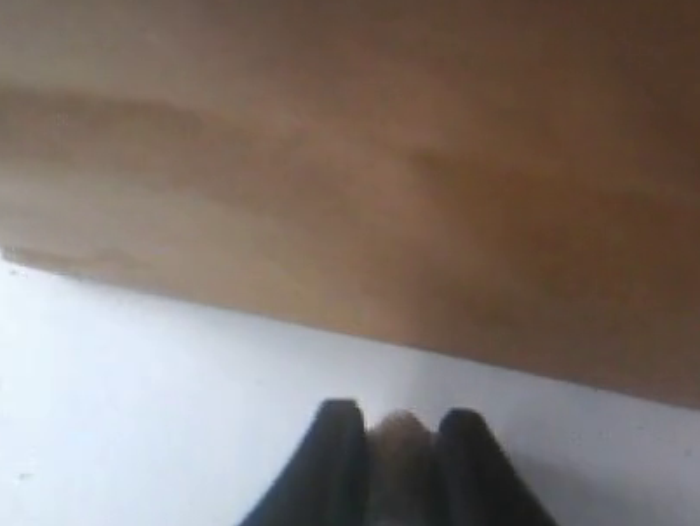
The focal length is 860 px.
[request] what depth is the surface at (x=364, y=305) at
Report lengths in centimeters. Reply in plain English.
[reply] Looking through the camera, the surface at (x=364, y=305) is about 11.7cm away.
[request] what depth is the surface at (x=619, y=397) at
Report lengths in centimeters. Reply in plain English.
[reply] Looking through the camera, the surface at (x=619, y=397) is about 12.6cm away.
[request] what depth is the surface at (x=298, y=505) at
Report lengths in centimeters. Reply in plain English.
[reply] Looking through the camera, the surface at (x=298, y=505) is about 8.8cm away.
[request] what depth is the surface at (x=458, y=343) at
Report lengths in centimeters. Reply in plain English.
[reply] Looking through the camera, the surface at (x=458, y=343) is about 12.3cm away.
[request] what depth is the surface at (x=516, y=375) at
Report lengths in centimeters. Reply in plain English.
[reply] Looking through the camera, the surface at (x=516, y=375) is about 13.0cm away.
[request] what depth is the surface at (x=100, y=288) at
Report lengths in centimeters. Reply in plain English.
[reply] Looking through the camera, the surface at (x=100, y=288) is about 14.8cm away.
[request] How far away does the surface at (x=133, y=302) sit from the point where this was shot? Report lengths in centimeters. Reply in plain English.
[reply] The surface at (x=133, y=302) sits 14.6cm from the camera.
